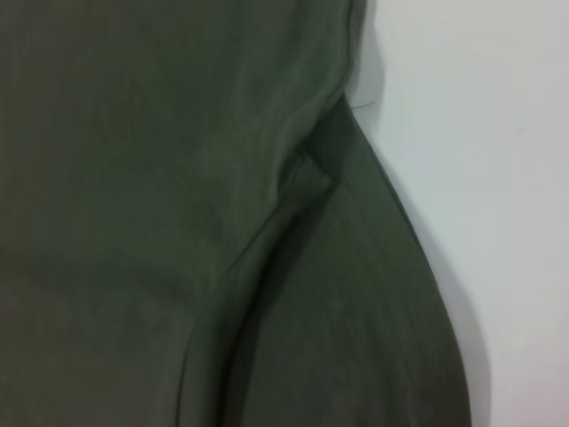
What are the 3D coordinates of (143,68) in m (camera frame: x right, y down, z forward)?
(-0.071, -0.071, 0.263)

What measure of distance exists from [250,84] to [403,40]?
7.1 centimetres

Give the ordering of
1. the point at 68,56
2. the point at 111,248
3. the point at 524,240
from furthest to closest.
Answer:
1. the point at 68,56
2. the point at 111,248
3. the point at 524,240

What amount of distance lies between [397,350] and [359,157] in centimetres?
8.0

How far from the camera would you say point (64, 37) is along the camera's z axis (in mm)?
278

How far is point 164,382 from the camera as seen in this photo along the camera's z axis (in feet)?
0.70

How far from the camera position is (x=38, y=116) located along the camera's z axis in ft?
0.87

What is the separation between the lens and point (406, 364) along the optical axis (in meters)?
0.20

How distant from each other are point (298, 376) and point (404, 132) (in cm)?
10.8

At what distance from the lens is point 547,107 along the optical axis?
21.7 centimetres

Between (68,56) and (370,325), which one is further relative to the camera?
(68,56)

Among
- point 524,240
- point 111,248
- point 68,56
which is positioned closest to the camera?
point 524,240

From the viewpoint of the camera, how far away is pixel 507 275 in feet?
0.66

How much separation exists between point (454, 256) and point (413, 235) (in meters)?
0.02

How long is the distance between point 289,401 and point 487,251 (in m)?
0.09

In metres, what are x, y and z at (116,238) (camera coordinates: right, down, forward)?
(-0.075, 0.010, 0.236)

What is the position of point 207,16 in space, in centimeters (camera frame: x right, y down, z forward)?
(-4.0, -9.7, 26.4)

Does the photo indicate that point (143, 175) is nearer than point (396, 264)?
No

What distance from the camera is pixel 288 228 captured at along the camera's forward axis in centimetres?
22.3

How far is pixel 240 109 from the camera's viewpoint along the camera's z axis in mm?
245

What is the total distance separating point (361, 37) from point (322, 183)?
73mm

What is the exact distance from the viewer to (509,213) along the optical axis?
0.21m
